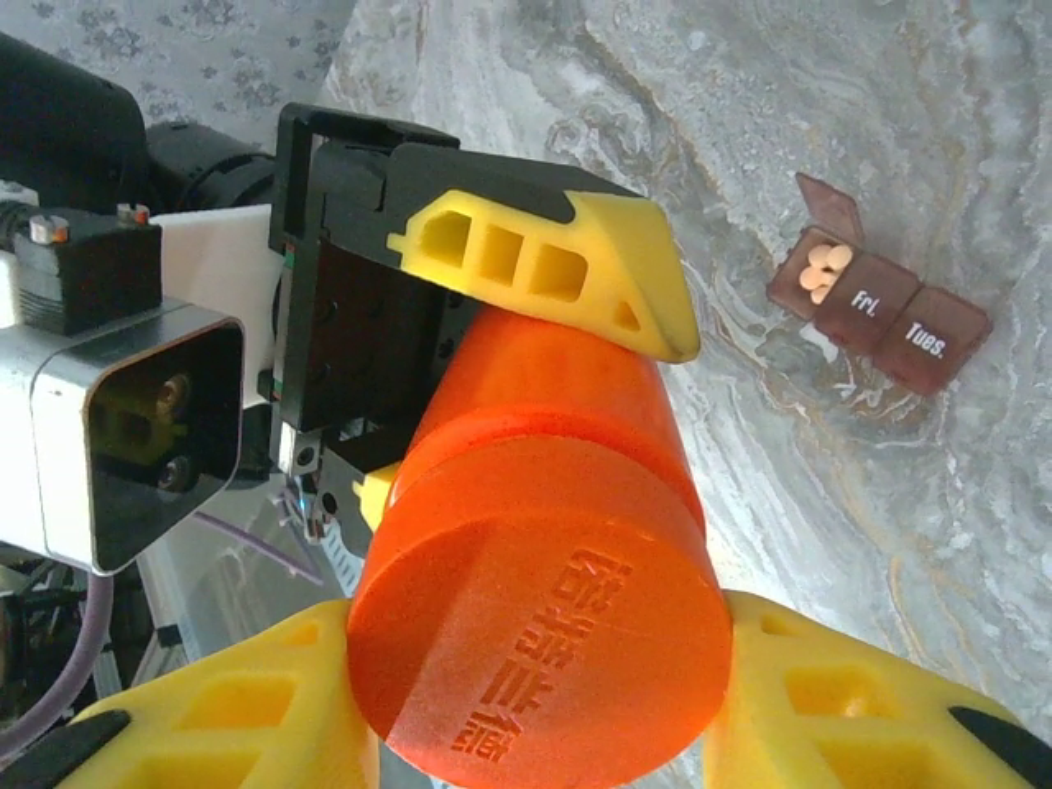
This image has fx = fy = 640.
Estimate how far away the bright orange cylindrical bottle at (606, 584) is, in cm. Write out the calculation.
Physical size ≈ 4.5 cm
Opposite edges: (385, 517), (729, 622)
Apparent size = sqrt((729 - 385)^2 + (622 - 517)^2) = 360 px
Depth = focal length * physical size / apparent size = 640 * 4.5 / 360 = 8.0 cm
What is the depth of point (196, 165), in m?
0.194
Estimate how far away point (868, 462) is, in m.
0.291
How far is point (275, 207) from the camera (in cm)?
15.0
